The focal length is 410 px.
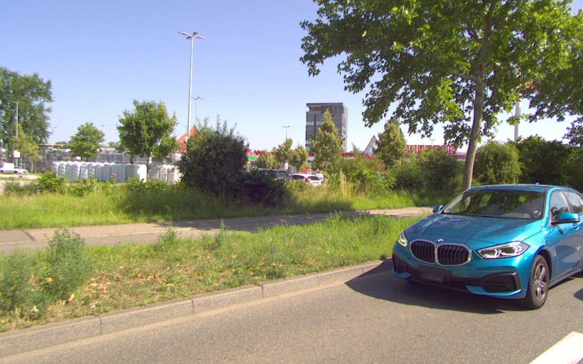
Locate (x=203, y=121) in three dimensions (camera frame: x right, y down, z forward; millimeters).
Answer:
(-3556, -2364, 16617)

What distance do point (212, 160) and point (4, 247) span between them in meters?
8.84

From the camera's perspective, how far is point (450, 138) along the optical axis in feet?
53.2

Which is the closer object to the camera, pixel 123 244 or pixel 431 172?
pixel 123 244

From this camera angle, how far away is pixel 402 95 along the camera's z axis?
15.3 meters

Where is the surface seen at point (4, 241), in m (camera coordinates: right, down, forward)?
(-6.09, 1.22, 8.54)

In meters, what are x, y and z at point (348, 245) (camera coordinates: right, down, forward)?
(1.08, 1.19, 8.02)

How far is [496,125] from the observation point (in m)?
14.9

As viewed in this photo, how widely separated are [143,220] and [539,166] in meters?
32.9

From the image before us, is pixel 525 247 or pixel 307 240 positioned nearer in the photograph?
pixel 525 247

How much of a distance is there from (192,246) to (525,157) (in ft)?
108

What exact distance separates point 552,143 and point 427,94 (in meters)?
32.9

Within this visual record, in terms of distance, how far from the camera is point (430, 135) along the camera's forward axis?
16.4 meters

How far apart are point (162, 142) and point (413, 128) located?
83.2 feet

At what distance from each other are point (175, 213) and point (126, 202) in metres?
1.60

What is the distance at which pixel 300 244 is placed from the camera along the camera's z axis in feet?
25.8

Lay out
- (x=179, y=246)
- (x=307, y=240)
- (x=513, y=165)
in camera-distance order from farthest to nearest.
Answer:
(x=513, y=165) → (x=179, y=246) → (x=307, y=240)

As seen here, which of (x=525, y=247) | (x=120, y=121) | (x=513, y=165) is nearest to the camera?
(x=525, y=247)

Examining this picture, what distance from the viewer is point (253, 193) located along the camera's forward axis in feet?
56.1

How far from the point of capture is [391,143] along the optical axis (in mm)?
35071

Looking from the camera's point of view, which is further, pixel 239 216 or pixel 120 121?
pixel 120 121

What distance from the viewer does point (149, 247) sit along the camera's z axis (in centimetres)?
799

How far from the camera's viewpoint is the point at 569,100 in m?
22.7
